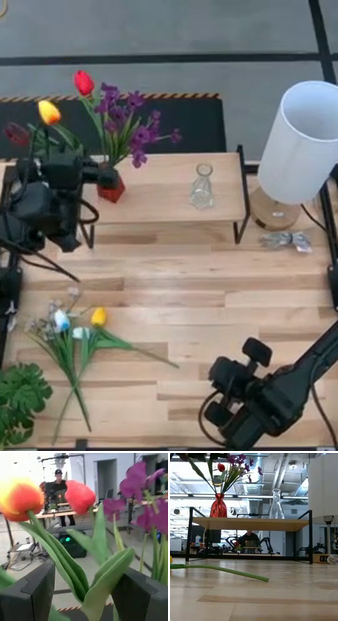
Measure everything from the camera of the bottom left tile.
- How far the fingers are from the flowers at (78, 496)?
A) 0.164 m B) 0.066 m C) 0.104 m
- C
